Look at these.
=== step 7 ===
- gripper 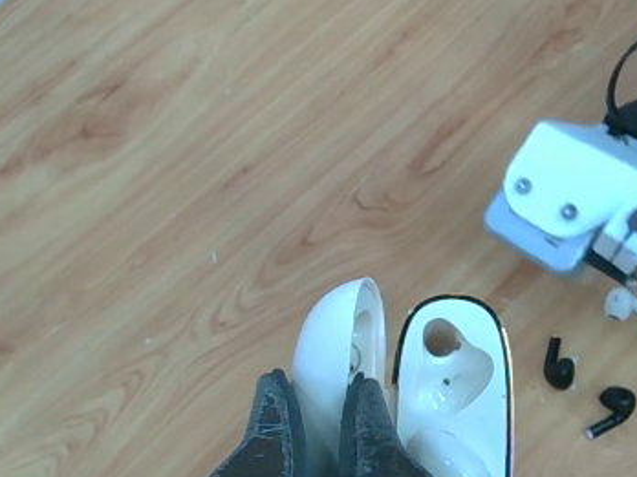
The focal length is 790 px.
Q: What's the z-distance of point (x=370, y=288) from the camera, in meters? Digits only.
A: 0.152
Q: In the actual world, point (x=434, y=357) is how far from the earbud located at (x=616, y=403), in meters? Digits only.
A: 0.287
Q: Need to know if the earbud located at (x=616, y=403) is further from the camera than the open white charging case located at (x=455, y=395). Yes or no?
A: yes
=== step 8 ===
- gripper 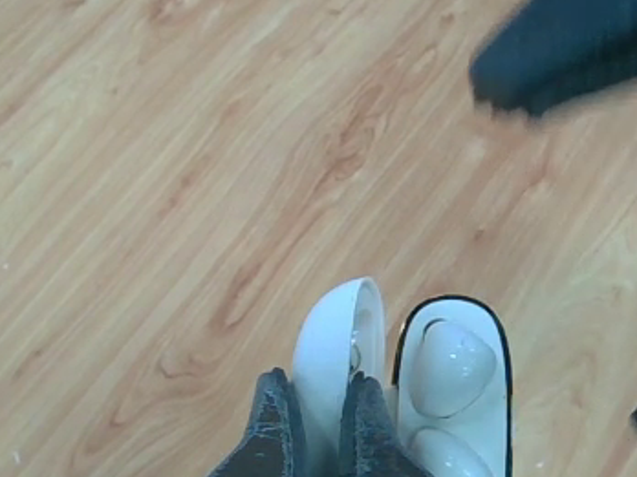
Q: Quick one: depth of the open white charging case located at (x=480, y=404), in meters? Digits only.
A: 0.148
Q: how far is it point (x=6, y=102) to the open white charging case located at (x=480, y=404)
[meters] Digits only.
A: 0.509
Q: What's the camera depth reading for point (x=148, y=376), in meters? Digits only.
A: 0.465
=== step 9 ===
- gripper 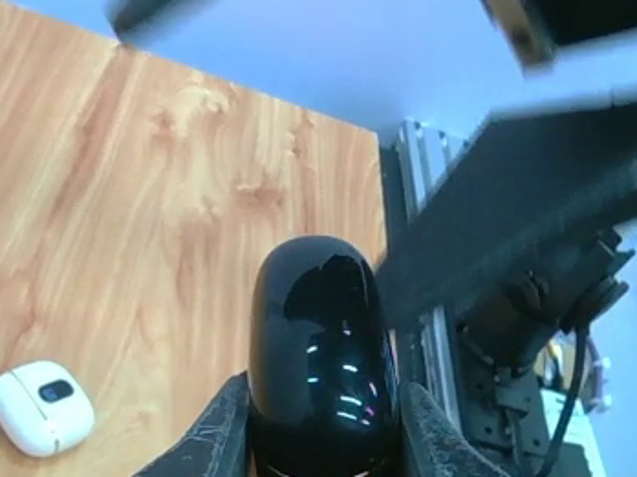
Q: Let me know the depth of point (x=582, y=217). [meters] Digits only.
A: 0.160
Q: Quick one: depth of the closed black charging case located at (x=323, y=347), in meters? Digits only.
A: 0.118
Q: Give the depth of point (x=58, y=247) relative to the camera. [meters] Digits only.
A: 0.530
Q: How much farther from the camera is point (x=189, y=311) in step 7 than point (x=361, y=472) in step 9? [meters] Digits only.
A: 0.364
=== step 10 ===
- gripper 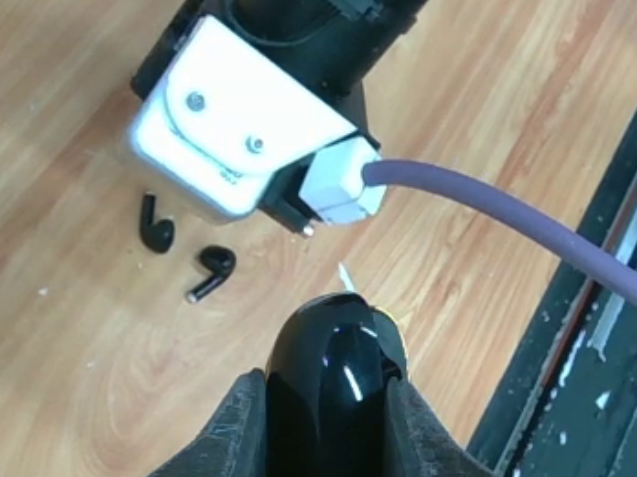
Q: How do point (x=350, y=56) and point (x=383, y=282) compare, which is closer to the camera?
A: point (x=350, y=56)
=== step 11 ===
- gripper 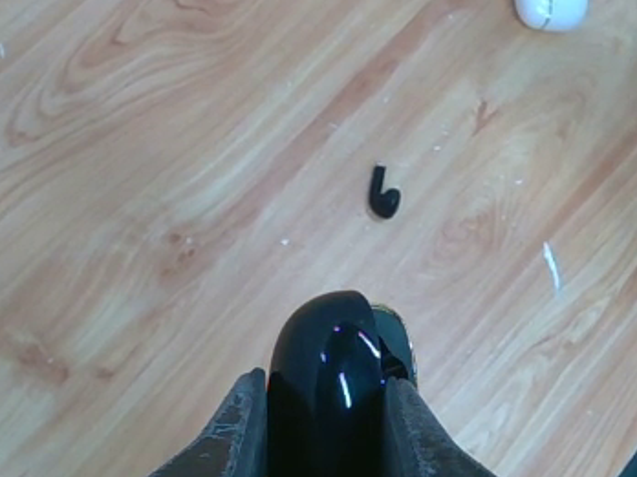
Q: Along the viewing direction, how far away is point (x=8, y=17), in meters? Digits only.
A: 0.420
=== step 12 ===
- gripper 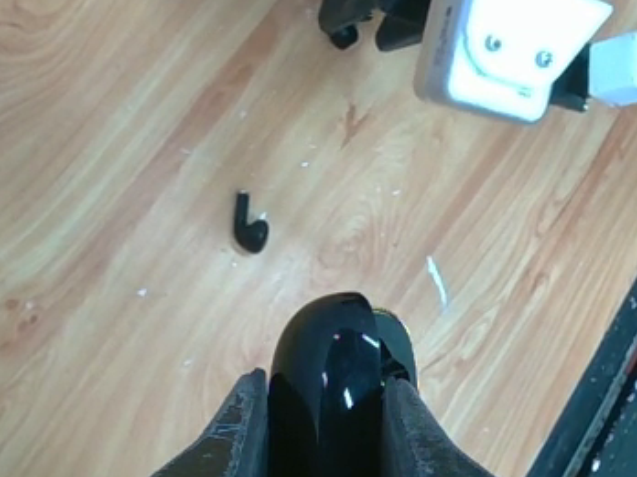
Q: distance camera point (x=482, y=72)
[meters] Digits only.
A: 0.256
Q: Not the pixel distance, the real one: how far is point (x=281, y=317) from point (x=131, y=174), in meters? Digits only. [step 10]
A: 0.105
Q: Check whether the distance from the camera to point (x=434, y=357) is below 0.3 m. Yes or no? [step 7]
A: yes
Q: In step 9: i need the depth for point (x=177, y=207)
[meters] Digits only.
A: 0.607
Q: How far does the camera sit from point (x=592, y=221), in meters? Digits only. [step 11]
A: 0.481
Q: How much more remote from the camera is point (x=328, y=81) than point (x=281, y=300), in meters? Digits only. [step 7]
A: 0.071
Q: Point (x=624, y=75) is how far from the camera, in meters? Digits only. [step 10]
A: 0.584
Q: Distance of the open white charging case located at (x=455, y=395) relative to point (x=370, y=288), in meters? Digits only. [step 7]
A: 0.027
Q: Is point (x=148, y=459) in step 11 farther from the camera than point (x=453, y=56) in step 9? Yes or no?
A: no
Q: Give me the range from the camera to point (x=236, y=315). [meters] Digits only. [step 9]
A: 0.549
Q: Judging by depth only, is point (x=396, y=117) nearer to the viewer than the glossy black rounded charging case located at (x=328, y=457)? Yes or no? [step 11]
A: no
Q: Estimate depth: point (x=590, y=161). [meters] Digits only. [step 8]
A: 0.524
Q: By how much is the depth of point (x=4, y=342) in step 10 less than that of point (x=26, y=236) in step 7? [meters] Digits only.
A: 0.165
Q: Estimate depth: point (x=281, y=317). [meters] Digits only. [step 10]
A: 0.418
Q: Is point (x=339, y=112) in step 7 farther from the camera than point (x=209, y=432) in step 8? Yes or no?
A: yes
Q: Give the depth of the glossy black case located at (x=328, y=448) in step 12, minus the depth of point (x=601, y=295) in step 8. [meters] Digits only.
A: -0.344
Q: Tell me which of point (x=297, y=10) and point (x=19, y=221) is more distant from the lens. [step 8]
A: point (x=297, y=10)
